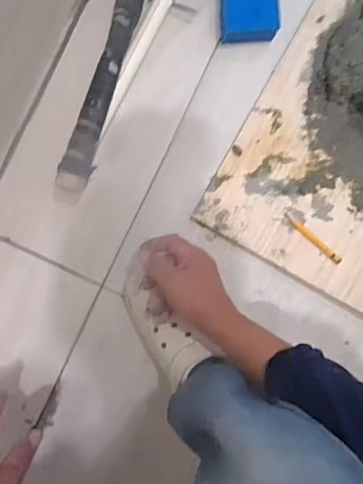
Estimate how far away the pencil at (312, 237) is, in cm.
59.6
